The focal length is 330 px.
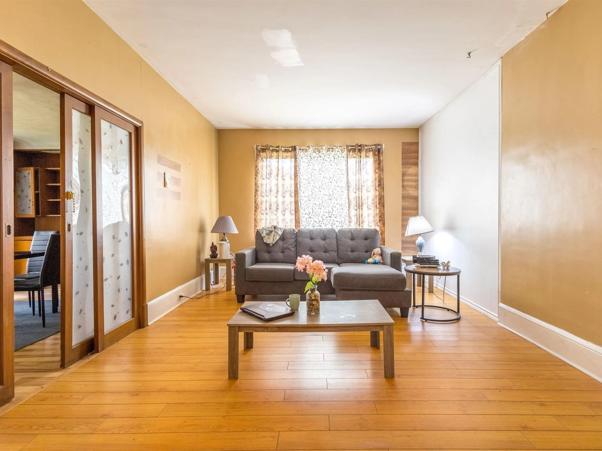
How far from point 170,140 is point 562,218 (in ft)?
12.9

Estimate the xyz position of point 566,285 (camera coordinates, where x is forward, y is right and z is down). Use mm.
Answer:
(2326, 1926, 435)

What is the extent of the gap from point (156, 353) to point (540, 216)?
326 centimetres

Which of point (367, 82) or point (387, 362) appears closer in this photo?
point (387, 362)

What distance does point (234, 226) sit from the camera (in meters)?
5.31

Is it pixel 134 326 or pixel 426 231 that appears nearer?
pixel 134 326

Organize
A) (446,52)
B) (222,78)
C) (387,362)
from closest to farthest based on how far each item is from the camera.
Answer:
(387,362) → (446,52) → (222,78)

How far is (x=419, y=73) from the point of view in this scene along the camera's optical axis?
11.5 feet

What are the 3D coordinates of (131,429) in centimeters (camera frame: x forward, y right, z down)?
(169, -85, 103)

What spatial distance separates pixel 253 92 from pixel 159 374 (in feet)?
10.6

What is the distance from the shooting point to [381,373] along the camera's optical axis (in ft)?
7.18

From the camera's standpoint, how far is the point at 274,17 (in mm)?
2564

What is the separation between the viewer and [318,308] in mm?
2393

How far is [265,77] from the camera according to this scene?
11.9 feet

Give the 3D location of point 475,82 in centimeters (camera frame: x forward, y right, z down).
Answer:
(370, 199, -163)

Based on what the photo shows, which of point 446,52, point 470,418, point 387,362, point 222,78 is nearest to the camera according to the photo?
point 470,418

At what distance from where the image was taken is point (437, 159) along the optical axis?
4.84 m

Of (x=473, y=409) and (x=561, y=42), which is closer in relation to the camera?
(x=473, y=409)

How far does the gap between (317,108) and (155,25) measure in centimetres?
241

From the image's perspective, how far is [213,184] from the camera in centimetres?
563

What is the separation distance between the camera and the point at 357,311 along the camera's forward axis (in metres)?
2.42

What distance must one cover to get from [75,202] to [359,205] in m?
4.09

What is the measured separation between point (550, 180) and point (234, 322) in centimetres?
257
